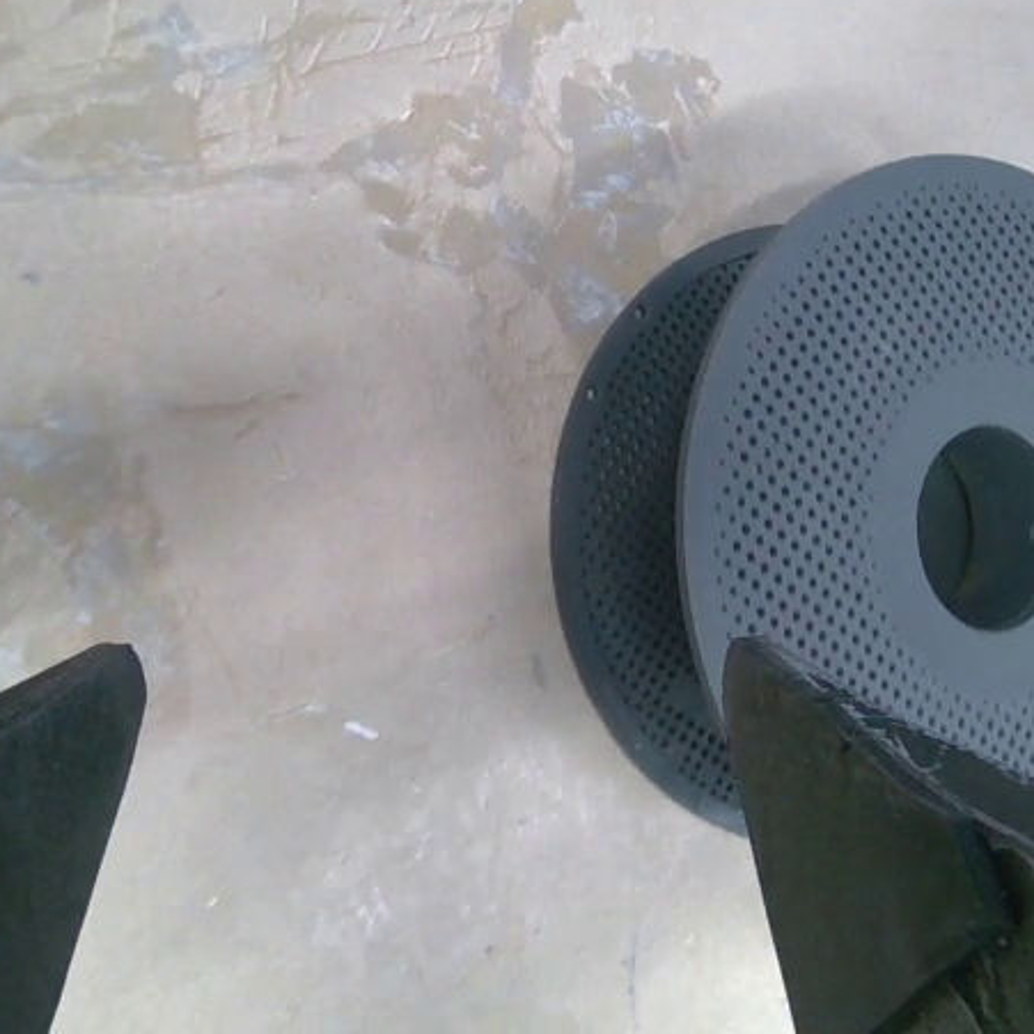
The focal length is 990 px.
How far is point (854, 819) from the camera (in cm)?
9.8
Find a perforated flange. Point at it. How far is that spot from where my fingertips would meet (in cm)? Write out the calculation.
Where the fingertips would meet: pixel (433, 660), depth ≈ 14.8 cm
Perforated flange: pixel (615, 482), depth ≈ 29.0 cm
Ahead = object depth − fingertip depth = 29.0 − 14.8 = 14.2 cm
Right of the fingertips ≈ 4.6 cm
Down from the fingertips ≈ -2.8 cm
Distance = √(ahead² + right² + down²) = √(14.2² + 4.6² + (-2.8)²) = 15.2 cm
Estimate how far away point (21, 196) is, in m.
0.232
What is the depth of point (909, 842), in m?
0.086
